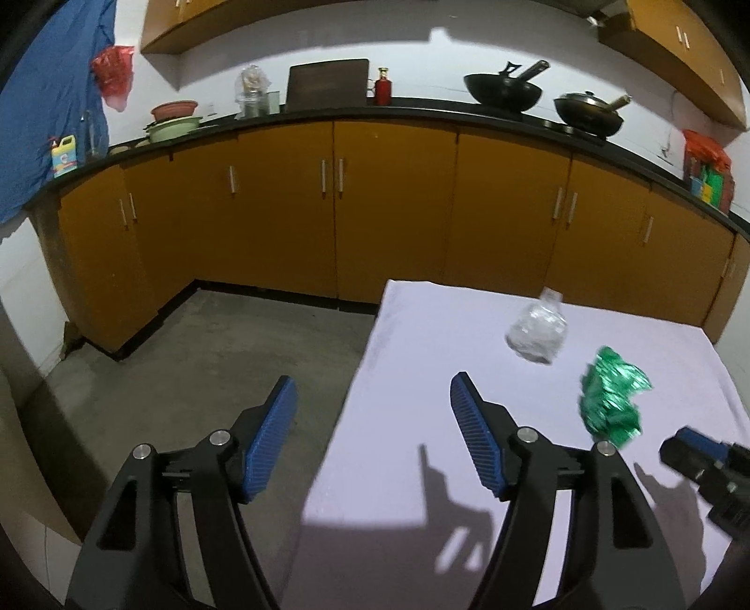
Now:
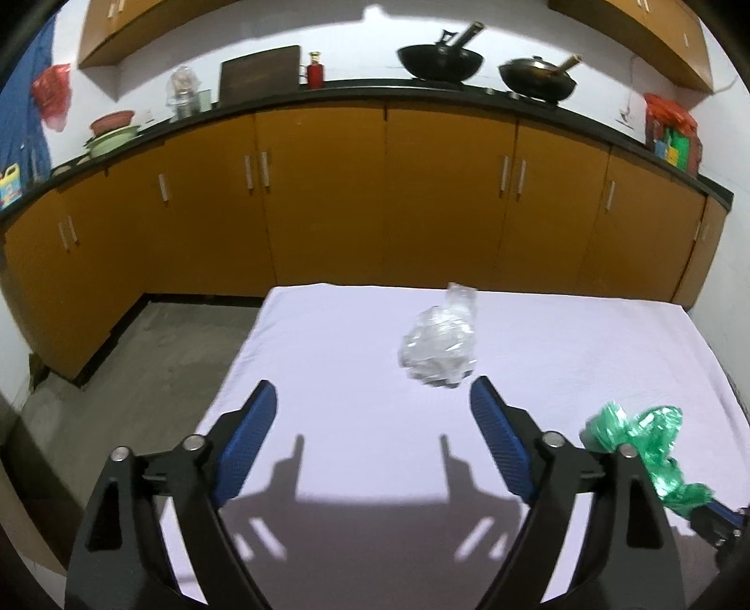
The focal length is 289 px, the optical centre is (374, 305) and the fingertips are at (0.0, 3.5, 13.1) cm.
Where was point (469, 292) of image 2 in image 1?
[558, 297]
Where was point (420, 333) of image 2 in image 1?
[530, 322]
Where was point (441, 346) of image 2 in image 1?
[547, 331]
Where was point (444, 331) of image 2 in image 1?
[549, 321]
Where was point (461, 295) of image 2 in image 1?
[552, 299]
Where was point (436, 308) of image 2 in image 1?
[535, 306]
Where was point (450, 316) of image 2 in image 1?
[549, 311]
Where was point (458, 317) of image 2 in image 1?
[556, 313]
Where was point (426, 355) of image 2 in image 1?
[534, 338]
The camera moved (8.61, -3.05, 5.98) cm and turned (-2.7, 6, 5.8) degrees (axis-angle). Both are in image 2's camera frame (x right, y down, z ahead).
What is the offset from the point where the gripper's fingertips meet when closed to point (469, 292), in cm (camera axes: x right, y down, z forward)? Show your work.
In image 1: (558, 297)
Lens distortion: too large to triangulate
Depth: about 22.8 cm
Right of the camera: about 7.9 cm
Down from the camera: about -1.1 cm
From the fingertips = (right, down, depth) - fingertips = (7.9, -1.1, 22.8) - (0.0, 3.5, 13.1) = (7.9, -4.6, 9.7) cm
Between the fingers? no
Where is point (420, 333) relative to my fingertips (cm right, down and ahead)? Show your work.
In image 1: (530, 322)
Lens distortion: too large to triangulate
Depth: about 21.6 cm
Right of the camera = (x - centre x) * depth / focal length = (420 - 374) * 21.6 / 289 = 3.4 cm
Down from the camera = (y - centre y) * depth / focal length = (333 - 305) * 21.6 / 289 = 2.1 cm
From the fingertips = (right, down, depth) - fingertips = (3.4, 2.1, 21.6) - (0.0, 3.5, 13.1) = (3.4, -1.4, 8.5) cm
Between the fingers? no
